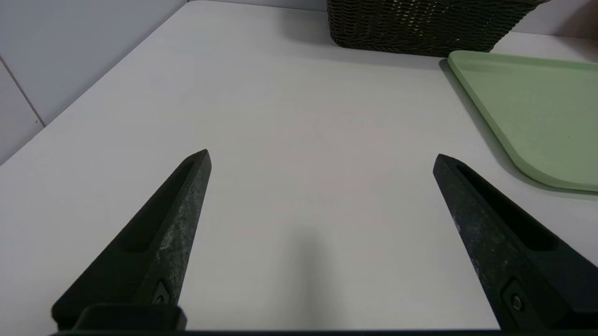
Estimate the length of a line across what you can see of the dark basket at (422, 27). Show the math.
Physical size ≈ 24.1 cm
Edges: (330, 28), (512, 28)
Size in pixels = 512 - 330 = 182 px
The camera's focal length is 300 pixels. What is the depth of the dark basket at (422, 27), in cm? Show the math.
Distance from the camera = focal length × physical size / size in pixels = 300 × 24.1 / 182 = 39.7 cm
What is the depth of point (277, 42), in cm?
44.2
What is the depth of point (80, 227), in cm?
20.0
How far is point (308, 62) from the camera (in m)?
0.401
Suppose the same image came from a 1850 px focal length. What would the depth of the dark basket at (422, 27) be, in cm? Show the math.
Distance from the camera = focal length × physical size / size in pixels = 1850 × 24.1 / 182 = 245.0 cm
